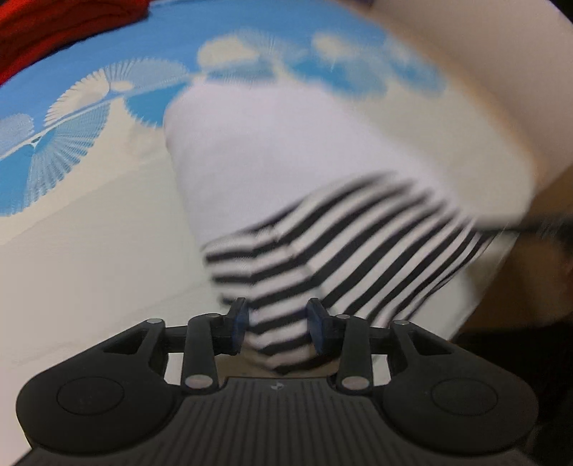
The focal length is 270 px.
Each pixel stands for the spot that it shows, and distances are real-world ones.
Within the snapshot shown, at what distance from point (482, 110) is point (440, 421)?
904 mm

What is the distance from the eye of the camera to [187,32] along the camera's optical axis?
462 mm

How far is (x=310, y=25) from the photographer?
22.78 inches

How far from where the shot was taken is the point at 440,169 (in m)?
0.360

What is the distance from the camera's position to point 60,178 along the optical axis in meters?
0.244

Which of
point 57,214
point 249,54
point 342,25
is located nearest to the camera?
point 57,214

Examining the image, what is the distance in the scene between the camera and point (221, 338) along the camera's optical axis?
0.094 metres

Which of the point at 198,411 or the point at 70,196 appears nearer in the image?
the point at 198,411

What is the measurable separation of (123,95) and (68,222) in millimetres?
238

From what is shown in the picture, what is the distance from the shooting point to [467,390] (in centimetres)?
4.7

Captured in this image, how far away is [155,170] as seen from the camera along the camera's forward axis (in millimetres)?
271

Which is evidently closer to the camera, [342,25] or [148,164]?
[148,164]

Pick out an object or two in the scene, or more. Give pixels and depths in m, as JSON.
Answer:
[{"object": "bed", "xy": [90, 233], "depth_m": 0.222}]

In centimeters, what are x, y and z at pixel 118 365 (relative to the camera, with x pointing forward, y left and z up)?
(5.8, 4.5, -3.5)

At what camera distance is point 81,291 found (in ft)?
0.634

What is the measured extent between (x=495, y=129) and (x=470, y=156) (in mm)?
316

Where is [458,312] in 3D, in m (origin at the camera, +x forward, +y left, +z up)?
(0.247, -0.206, -0.084)

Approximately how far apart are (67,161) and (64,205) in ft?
0.257
